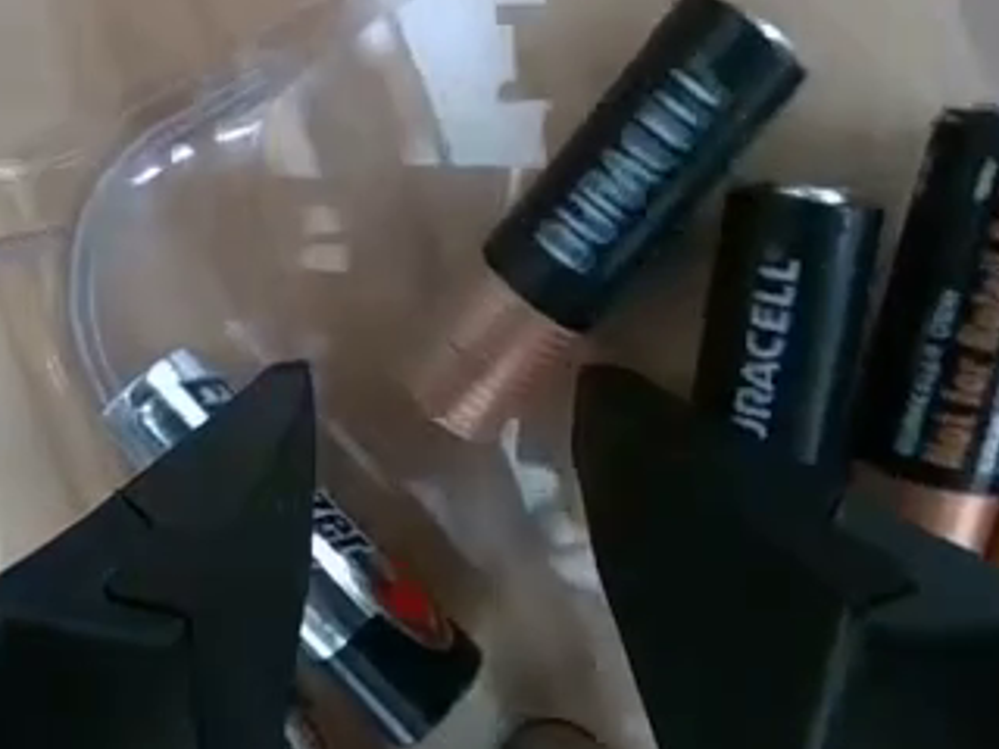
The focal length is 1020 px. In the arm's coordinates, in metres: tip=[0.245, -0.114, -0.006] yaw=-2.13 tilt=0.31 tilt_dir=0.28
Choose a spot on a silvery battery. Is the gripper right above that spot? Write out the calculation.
Silvery battery: at (344, 575)
Spot straight below the gripper: (467, 404)
Offset right in the image ≈ -0.012 m
Offset up in the image ≈ -0.020 m
Image right, in the arm's axes = (cos(yaw), sin(yaw)) = (cos(-2.13), sin(-2.13)) = (-0.531, -0.848)
Image up, in the arm's axes = (-sin(yaw), cos(yaw)) = (0.848, -0.531)
Move = offset right · image right + offset up · image up = -0.012 · (-0.531, -0.848) + (-0.020) · (0.848, -0.531) = (-0.011, 0.021) m
Goal = tip + move = (0.245, -0.114) + (-0.011, 0.021) = (0.234, -0.093) m
Length of the move = √((-0.011)² + 0.021²) = 0.024 m
Lined up (within 0.02 m)? 0.024 ≥ 0.02, so no
